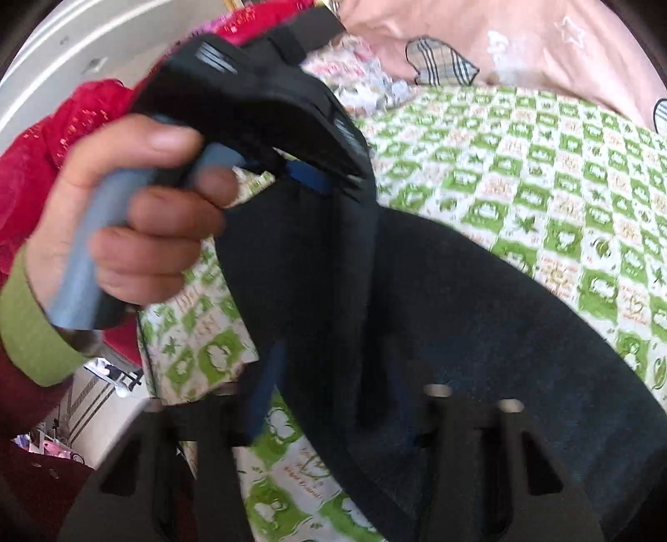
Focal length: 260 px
**Question:** Guess how far the point at (220,262) is from the lens.
**Answer:** That's 11.3 in.

**Question:** What distance separates the point at (174,92) from the point at (478,249)?
**Answer:** Approximately 7.9 in.

**Question:** How much distance separates the camera from the point at (256,235)?
**Answer:** I'd say 11.4 in.

**Question:** Please determine how far apart the point at (259,180) and the point at (181,256) are.
**Answer:** I'd say 13.8 in.

**Question:** the point at (174,92) or the point at (259,180) nearer to camera
**Answer:** The point at (174,92) is the nearer one.

**Question:** Roughly how far is the point at (267,309) from the point at (256,235) in the actual scene?
**Answer:** I'd say 4.5 in.

**Question:** i need the depth for the point at (267,309)
**Answer:** 8.2 in from the camera.

